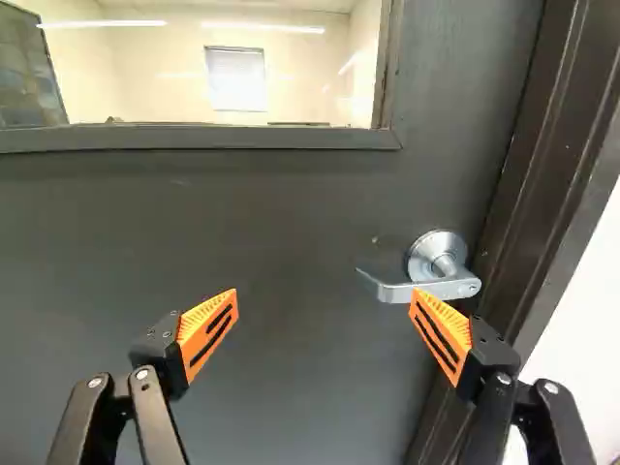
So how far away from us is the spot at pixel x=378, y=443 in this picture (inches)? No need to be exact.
About 20 in.
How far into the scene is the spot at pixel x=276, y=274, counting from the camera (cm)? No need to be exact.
About 30 cm.
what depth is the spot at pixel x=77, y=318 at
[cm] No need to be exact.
About 30 cm.
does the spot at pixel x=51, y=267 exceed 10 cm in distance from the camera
Yes.
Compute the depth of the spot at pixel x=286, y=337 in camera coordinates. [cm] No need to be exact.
About 35 cm.
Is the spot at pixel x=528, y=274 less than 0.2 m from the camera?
No.
